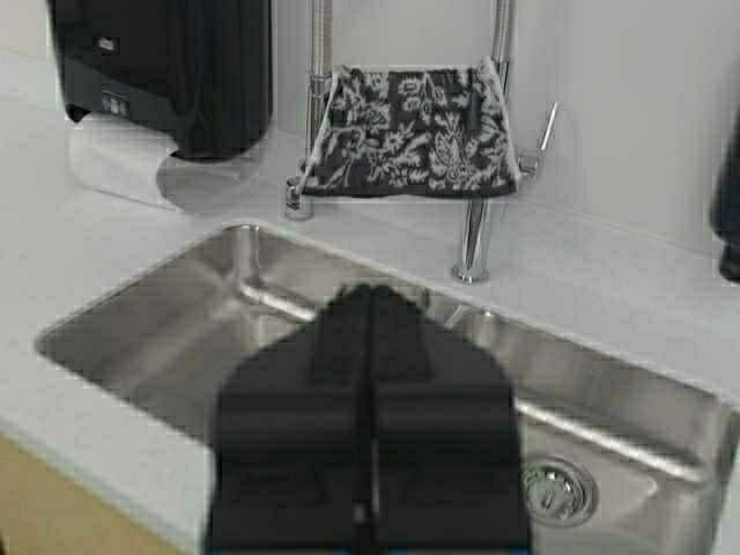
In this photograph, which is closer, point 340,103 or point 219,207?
point 340,103

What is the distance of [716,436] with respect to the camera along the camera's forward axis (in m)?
0.78

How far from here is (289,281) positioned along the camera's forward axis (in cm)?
104.9

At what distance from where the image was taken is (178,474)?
65.6 cm

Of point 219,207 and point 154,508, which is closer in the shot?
point 154,508

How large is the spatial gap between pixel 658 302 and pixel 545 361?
154 millimetres

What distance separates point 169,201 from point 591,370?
1.960 ft

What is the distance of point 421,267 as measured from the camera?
96.5 centimetres

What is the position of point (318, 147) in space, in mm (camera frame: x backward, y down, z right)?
(-783, -120, -85)

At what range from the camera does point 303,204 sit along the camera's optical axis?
103.8 centimetres

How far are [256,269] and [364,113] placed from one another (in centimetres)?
35.7

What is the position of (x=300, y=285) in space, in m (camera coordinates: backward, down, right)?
(-1.041, 0.032, -0.138)

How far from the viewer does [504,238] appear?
3.122 feet

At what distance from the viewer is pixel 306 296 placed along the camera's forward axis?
1.04 m

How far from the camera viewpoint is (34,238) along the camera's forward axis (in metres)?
0.97

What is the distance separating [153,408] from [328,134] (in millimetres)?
410

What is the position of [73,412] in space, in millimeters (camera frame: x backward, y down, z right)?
(-713, 144, -312)

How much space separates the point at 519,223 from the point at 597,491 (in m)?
0.33

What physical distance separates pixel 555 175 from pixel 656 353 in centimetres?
23.7

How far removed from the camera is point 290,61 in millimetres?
1027
